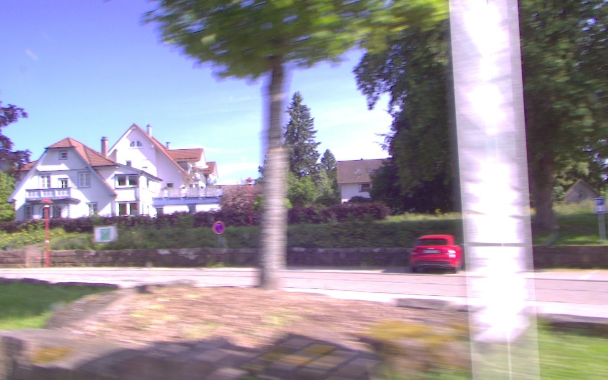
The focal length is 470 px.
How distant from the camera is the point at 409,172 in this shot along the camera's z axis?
26796mm

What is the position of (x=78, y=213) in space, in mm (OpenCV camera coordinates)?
(-21264, 2134, 43720)

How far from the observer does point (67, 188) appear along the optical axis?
1666 inches

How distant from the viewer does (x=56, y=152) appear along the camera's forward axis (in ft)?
146

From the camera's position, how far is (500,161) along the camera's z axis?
2.86m

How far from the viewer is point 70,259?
2537cm

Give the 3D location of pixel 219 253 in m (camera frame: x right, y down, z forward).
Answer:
(-4.33, 3.15, 23.77)

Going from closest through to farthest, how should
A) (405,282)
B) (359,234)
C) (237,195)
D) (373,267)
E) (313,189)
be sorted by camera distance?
1. (405,282)
2. (373,267)
3. (359,234)
4. (237,195)
5. (313,189)

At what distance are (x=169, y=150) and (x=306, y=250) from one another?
46.5 meters

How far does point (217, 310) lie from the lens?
4.54m

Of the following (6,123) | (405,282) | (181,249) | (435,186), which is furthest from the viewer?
(435,186)

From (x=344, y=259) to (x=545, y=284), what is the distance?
11383 mm

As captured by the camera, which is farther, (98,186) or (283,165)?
(98,186)

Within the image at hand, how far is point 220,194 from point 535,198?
30.3 metres

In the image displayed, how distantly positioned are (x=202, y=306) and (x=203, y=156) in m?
64.2

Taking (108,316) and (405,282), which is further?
(405,282)

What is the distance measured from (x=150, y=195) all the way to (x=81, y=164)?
686 centimetres

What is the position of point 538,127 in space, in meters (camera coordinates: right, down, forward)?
(10.14, -2.58, 20.88)

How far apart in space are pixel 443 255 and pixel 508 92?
14.9 m

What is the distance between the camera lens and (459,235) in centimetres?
2429

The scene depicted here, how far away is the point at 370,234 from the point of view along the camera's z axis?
26033 millimetres

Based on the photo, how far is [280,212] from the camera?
5825mm

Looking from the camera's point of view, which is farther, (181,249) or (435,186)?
(435,186)
